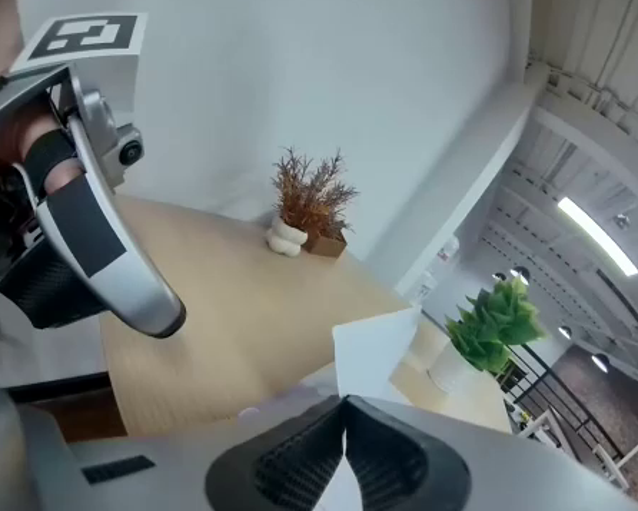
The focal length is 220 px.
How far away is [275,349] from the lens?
0.899 feet

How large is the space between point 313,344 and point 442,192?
143.4cm

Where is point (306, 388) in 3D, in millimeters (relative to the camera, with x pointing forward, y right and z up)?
(218, -17, -150)

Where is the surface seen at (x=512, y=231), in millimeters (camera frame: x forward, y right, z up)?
(3657, 4144, 694)

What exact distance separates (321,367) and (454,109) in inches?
57.15

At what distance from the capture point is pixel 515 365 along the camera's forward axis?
2012 mm

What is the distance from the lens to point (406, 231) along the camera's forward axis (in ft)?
4.694

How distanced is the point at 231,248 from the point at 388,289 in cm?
67.1

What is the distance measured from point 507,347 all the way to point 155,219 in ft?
2.484

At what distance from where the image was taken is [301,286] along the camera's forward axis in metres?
0.487

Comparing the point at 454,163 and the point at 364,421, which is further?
the point at 454,163

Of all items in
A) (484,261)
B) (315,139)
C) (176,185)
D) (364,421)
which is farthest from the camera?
(484,261)

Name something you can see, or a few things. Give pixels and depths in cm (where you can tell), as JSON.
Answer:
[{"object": "white leaf", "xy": [375, 352]}, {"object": "green potted plant", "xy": [502, 314], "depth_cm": 31.3}]

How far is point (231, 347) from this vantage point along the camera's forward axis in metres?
0.241

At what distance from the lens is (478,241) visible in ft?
14.744

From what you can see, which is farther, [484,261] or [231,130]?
[484,261]

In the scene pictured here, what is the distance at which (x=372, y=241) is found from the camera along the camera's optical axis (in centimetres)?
138.9

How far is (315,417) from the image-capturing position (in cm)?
7.9
